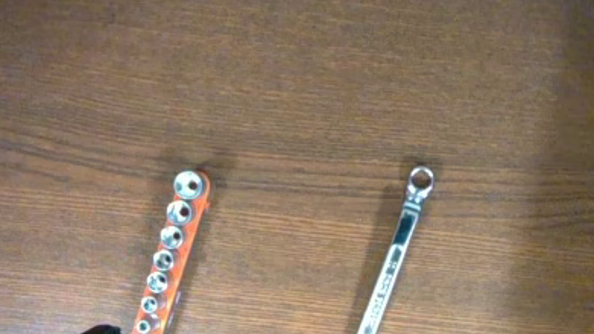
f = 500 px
Which one is less deep in the scene, the spot at pixel (69, 44) or the spot at pixel (558, 263)? Format: JSON
=> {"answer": "spot at pixel (558, 263)"}
What depth would a depth sensor at the camera report for the spot at pixel (394, 217)? Give it in cm. Roughly is fine. Format: JSON
=> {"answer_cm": 29}
Where along the depth axis is the spot at pixel (568, 144), counting from the camera? Give it in cm. Roughly is fine. Format: JSON
=> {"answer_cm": 28}
I'd like the distance from the camera to the spot at pixel (366, 157). Give it in cm. Roughly is fine. Format: JSON
=> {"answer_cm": 29}
If you measured straight from the spot at pixel (69, 44) to the spot at pixel (568, 144) with a ruler, what would you get? Give it in cm. Roughly is fine. Format: JSON
=> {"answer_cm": 31}
